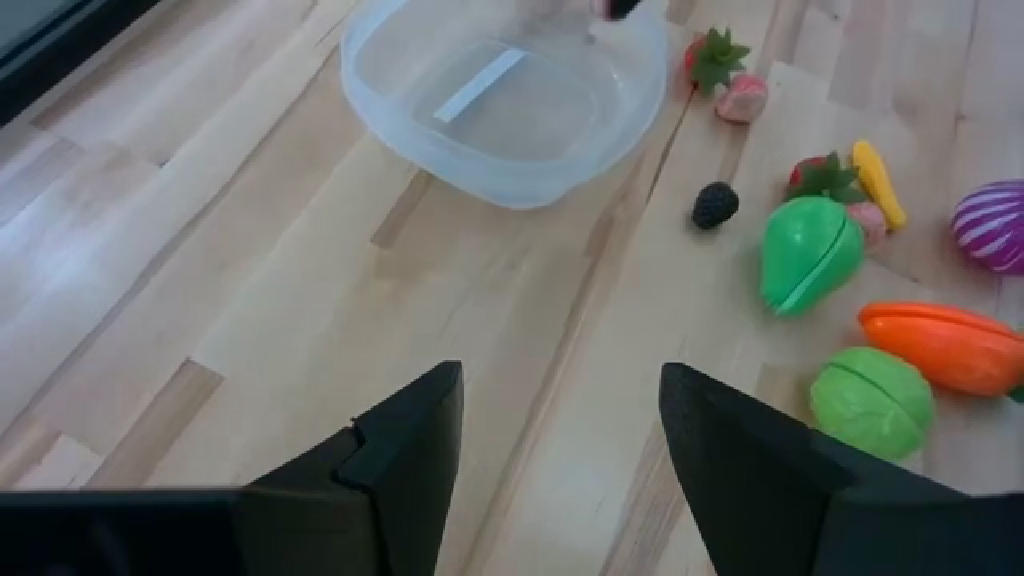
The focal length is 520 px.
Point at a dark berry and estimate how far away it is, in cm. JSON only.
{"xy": [716, 204], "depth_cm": 29.0}
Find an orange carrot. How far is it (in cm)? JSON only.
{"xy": [944, 343], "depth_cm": 24.9}
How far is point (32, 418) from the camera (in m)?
0.234
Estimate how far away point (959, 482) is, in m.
0.250
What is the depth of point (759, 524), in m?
0.071
